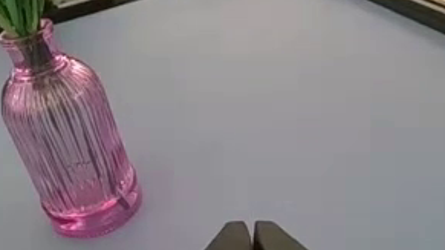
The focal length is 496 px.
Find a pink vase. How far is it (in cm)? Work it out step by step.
Position in the image: (69, 149)
Endpoints: (27, 35), (102, 234)
Span in the image = sqrt((102 - 27)^2 + (234 - 35)^2) = 213 px
Real span: about 12.6 cm
Depth = focal length * real span / span in the image = 496 * 12.6 / 213 = 29.3 cm
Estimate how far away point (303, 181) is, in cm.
31.8
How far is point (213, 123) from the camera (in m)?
0.397
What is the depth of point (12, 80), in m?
0.277
